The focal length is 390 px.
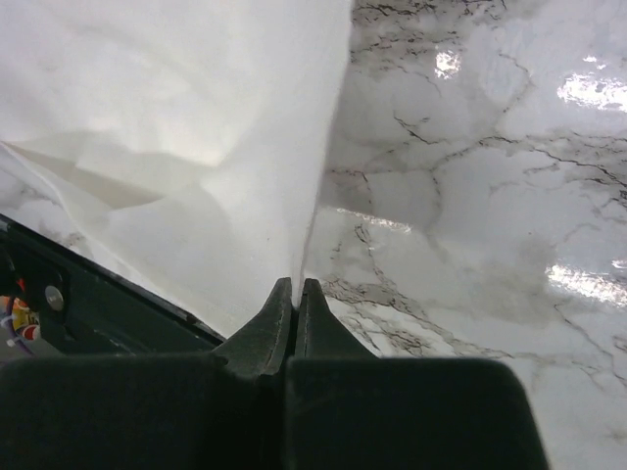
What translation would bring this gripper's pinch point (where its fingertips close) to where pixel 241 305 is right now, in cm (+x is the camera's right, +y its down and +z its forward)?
(-5.4, 3.6, 16.1)

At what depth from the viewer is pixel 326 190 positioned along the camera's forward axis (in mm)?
251

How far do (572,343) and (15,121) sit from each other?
502mm

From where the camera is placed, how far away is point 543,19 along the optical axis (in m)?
0.180

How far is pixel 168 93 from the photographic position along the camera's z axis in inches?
11.27

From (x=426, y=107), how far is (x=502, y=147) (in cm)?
4.5

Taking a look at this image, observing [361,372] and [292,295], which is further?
[292,295]

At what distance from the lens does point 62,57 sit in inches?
12.85

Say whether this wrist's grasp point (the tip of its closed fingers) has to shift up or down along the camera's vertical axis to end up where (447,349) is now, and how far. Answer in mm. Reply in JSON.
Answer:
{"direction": "down", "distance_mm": 51}

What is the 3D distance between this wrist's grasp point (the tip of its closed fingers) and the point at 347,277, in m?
0.115

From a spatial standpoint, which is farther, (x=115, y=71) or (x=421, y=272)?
(x=115, y=71)

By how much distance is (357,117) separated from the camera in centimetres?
23.0

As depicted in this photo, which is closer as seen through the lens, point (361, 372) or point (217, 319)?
point (361, 372)

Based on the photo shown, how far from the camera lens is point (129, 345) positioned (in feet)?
1.266

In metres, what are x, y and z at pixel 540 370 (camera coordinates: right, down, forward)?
(0.130, 0.078, 0.221)

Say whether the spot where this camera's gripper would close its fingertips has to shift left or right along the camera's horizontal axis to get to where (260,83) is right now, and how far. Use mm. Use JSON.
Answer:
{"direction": "left", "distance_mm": 31}

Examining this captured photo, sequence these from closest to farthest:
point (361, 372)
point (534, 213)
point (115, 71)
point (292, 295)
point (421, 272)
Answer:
point (361, 372)
point (292, 295)
point (534, 213)
point (421, 272)
point (115, 71)

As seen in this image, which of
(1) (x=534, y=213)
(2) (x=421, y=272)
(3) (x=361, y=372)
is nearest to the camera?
(3) (x=361, y=372)

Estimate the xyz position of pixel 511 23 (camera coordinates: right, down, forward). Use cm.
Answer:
(9.5, -10.4, 18.5)

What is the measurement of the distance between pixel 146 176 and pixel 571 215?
0.989 feet

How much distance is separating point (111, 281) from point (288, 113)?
258 mm

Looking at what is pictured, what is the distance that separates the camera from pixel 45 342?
45.8 centimetres

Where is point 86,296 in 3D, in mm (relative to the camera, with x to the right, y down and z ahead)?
(-240, 62, 398)

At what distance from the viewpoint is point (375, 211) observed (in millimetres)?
240

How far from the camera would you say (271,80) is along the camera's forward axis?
0.248 metres

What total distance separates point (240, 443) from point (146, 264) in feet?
1.079

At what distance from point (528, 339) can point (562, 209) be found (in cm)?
7.7
